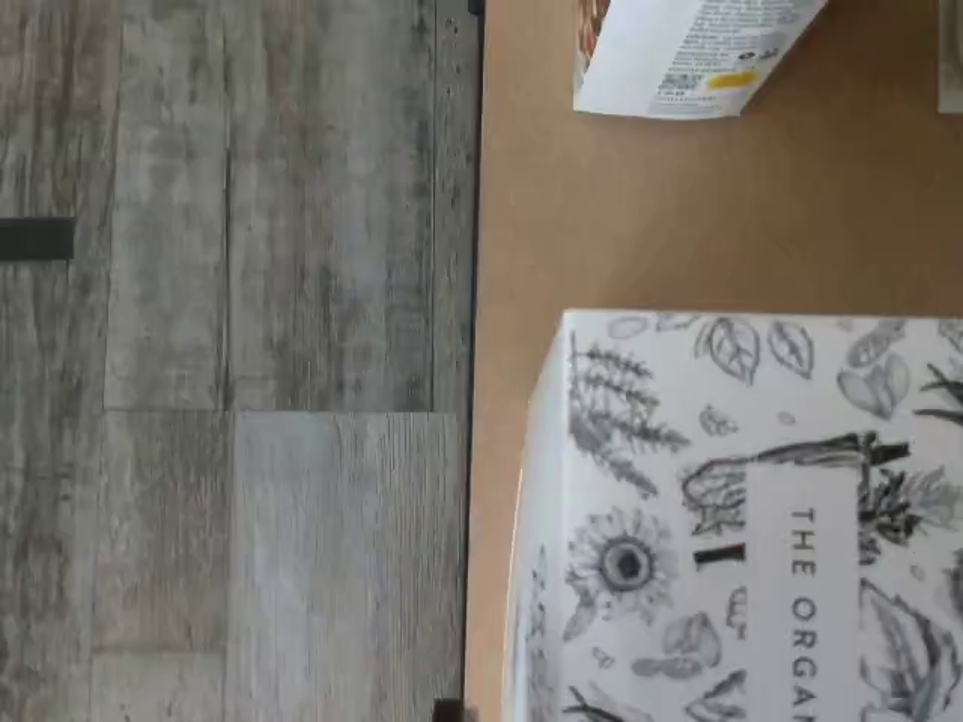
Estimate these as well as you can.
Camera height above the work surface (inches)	12.2
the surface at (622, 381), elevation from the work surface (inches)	7.2
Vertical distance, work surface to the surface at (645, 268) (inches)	0.0
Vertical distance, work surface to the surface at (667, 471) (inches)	7.3
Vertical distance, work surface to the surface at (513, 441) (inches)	0.0
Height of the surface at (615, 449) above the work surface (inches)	7.3
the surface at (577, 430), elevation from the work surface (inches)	7.2
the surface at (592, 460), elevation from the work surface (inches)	7.2
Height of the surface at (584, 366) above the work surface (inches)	7.2
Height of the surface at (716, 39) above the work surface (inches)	2.5
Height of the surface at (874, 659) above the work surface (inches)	7.4
